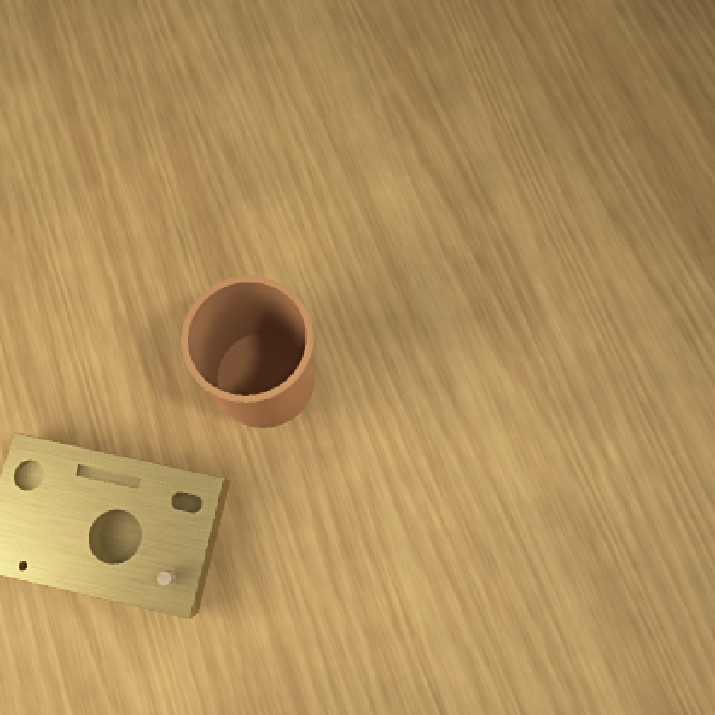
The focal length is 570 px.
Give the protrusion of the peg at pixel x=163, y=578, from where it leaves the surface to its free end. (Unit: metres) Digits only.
0.01
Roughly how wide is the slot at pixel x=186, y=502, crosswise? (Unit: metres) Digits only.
0.01
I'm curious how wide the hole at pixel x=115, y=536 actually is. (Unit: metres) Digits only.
0.03
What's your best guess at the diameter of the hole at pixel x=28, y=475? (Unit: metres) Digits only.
0.02
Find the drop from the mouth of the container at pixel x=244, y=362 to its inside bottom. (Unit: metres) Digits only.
0.08
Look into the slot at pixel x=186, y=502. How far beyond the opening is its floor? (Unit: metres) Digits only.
0.02
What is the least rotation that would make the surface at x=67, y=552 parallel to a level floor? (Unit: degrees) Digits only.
0
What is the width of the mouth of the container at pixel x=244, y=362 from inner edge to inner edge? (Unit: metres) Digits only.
0.06
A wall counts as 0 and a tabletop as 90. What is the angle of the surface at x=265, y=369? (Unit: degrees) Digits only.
90
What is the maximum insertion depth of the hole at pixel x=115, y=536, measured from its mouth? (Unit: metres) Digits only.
0.02
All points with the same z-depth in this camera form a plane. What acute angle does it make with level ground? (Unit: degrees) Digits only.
17
